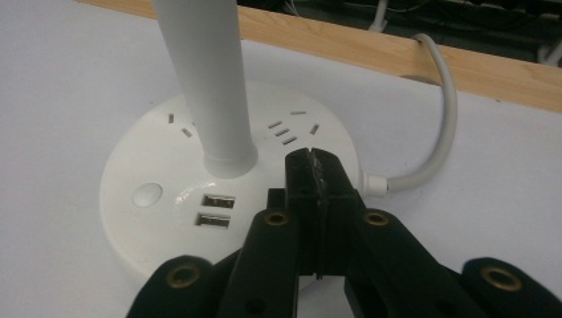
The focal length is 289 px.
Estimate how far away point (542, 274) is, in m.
0.13
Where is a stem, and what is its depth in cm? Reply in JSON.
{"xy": [204, 80], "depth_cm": 8.8}
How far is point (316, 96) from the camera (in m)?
0.21
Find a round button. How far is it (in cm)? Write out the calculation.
Location: (146, 195)
Edge pixels: (136, 205), (156, 185)
Size in pixels = √((156 − 136)² + (205 − 185)²) = 28 px
Physical size ≈ 1.1 cm
Distance = focal length × physical size ÷ size in pixels = 289 × 1.1 ÷ 28 = 11.4 cm
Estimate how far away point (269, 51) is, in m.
0.24
